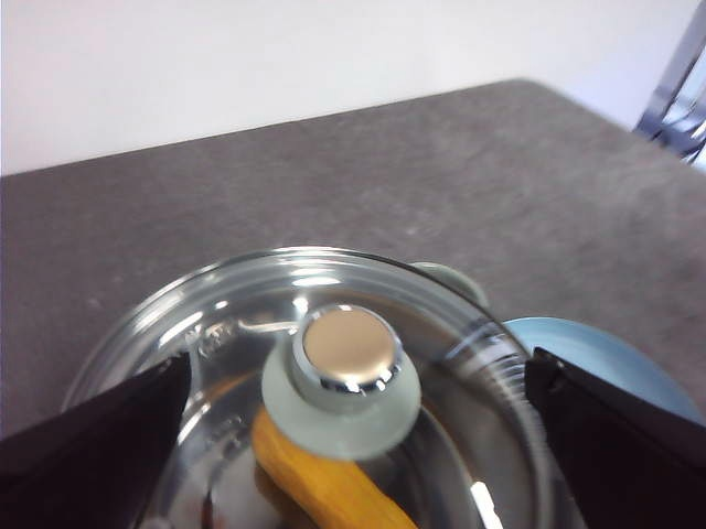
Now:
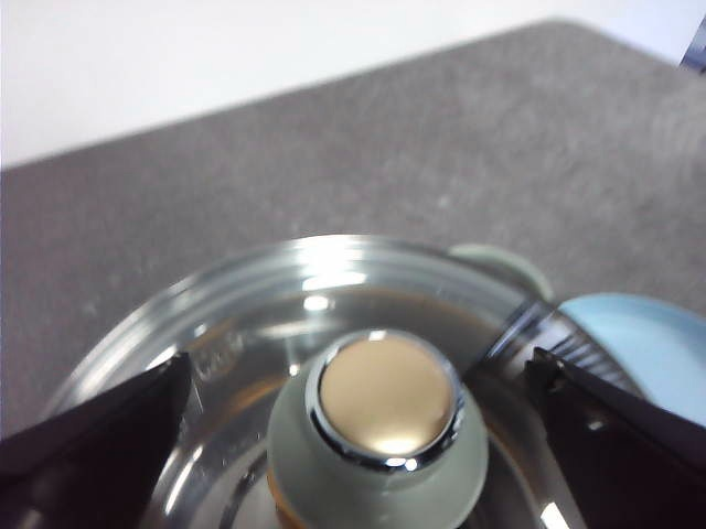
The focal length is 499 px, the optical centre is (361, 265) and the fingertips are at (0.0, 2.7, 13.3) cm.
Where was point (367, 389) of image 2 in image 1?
[338, 342]
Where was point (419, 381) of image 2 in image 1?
[374, 339]
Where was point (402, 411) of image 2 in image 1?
[361, 356]
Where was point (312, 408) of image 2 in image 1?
[299, 354]
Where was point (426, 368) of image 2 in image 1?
[379, 331]
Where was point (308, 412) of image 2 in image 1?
[296, 358]
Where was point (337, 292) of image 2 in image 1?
[314, 291]
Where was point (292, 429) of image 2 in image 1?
[281, 379]
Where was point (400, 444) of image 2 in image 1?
[360, 376]
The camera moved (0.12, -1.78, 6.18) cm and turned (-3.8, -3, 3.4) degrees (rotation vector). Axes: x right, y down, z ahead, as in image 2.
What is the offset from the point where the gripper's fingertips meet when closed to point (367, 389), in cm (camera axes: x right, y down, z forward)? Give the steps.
In image 1: (338, 342)
Lens distortion: small
Corrected for the turn = (338, 342) rotated by (3.8, 3, -3.4) degrees = (368, 309)
Parallax in y = 309 − 389 = -80 px
Pixels from centre = 309 − 265 = 44 px
Depth = (focal length × move down − pixels from centre × move ahead) ÷ parallax = (499 × (-1.78) − 44 × 6.18) ÷ (-80) = (-888.22 − 271.92) ÷ (-80) = -1160.14 ÷ (-80) = 14.5 cm
Right of the camera = (x − centre x) × depth ÷ focal length = (367 − 361) × 14.5 ÷ 499 = 0.2 cm
Down from the camera = (y − centre y) × depth ÷ focal length = (389 − 265) × 14.5 ÷ 499 = 3.6 cm
Offset = (right, down, depth) − fingertips = (0.2, 3.6, 14.5) − (0.0, 2.7, 13.3) = (0.2, 0.9, 1.2) cm
Is that point where the fingertips would close? maybe
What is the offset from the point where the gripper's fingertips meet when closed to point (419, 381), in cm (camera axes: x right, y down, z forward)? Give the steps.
In image 1: (374, 339)
Lens distortion: small
Corrected for the turn = (374, 339) rotated by (3.8, 3, -3.4) degrees = (403, 304)
Parallax in y = 304 − 381 = -77 px
Pixels from centre = 304 − 265 = 39 px
Depth = (focal length × move down − pixels from centre × move ahead) ÷ parallax = (499 × (-1.78) − 39 × 6.18) ÷ (-77) = (-888.22 − 241.02) ÷ (-77) = -1129.24 ÷ (-77) = 14.7 cm
Right of the camera = (x − centre x) × depth ÷ focal length = (419 − 361) × 14.7 ÷ 499 = 1.7 cm
Down from the camera = (y − centre y) × depth ÷ focal length = (381 − 265) × 14.7 ÷ 499 = 3.4 cm
Offset = (right, down, depth) − fingertips = (1.7, 3.4, 14.7) − (0.0, 2.7, 13.3) = (1.7, 0.7, 1.4) cm
Is that point where the fingertips would close? maybe
